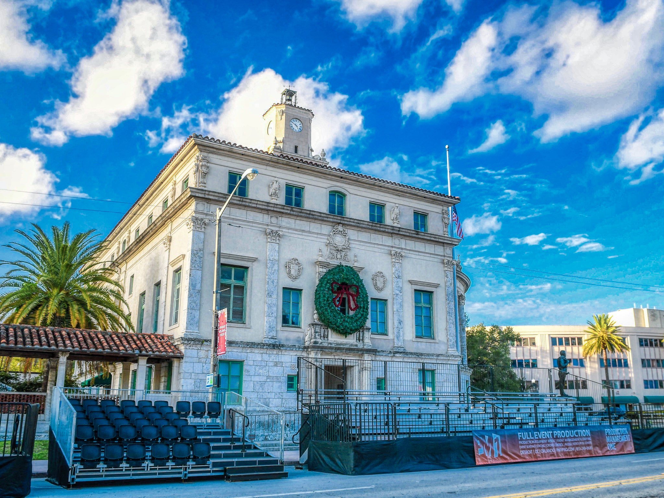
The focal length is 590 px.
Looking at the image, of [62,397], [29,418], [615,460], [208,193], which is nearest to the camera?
[29,418]

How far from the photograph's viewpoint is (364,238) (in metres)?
29.4

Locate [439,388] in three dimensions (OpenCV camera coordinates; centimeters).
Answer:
(522, 681, 2863)

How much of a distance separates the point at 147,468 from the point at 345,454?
17.6 ft

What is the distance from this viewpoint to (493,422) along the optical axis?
74.5 feet

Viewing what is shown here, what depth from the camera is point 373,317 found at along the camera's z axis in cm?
2869

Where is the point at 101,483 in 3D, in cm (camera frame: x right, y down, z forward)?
(-535, 545, 1371)

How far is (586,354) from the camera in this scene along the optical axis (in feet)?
260

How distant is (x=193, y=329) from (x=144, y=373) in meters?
2.53

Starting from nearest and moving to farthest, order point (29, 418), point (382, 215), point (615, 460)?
point (29, 418), point (615, 460), point (382, 215)

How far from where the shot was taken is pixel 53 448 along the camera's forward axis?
14871 millimetres

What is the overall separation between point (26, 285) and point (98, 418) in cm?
1303

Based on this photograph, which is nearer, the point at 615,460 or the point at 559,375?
the point at 615,460

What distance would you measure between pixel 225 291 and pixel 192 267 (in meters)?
1.72

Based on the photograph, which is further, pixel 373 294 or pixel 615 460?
pixel 373 294

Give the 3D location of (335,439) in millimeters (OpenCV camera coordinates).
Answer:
(102, 5658, 17500)

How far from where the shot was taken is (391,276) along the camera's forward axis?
2969cm

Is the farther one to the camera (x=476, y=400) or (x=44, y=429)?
(x=476, y=400)

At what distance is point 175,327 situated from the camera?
83.4ft

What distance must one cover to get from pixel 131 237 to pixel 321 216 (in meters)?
15.2

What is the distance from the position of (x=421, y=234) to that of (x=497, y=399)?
30.0 feet

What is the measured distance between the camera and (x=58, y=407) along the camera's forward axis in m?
16.0

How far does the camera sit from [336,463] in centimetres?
1695
